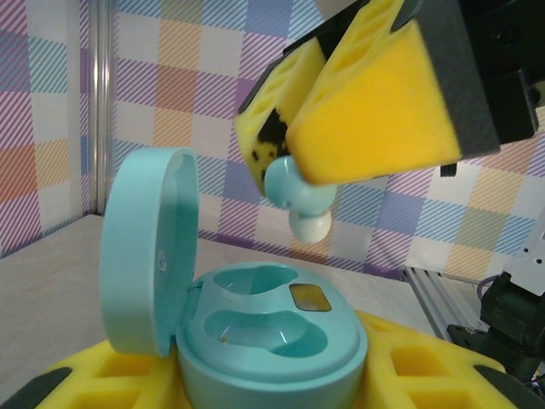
depth of the open teal charging case @ <272, 342>
(A) 0.07 metres
(B) 0.13 metres
(C) 0.24 metres
(A)
How far off is the spot at pixel <127, 115> from whoever took this picture?
(A) 0.75 metres
(B) 1.15 metres
(A)
For this photo, is the spot at pixel <365, 317> or the spot at pixel <297, 14> closer to the camera?
(A) the spot at pixel <365, 317>
(B) the spot at pixel <297, 14>
(A)
Tell me the distance from the viewpoint to the spot at pixel <25, 31>.
(A) 0.53 metres
(B) 0.21 metres
(C) 0.33 metres
(A)
